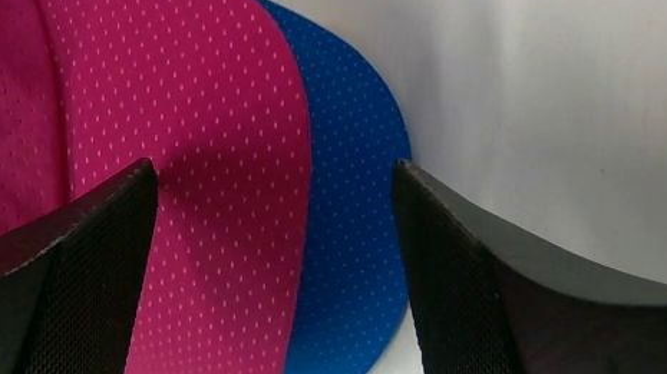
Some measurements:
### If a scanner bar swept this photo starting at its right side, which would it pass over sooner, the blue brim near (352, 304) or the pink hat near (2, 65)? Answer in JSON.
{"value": "the blue brim"}

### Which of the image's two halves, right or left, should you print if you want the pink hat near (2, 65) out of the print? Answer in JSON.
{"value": "right"}

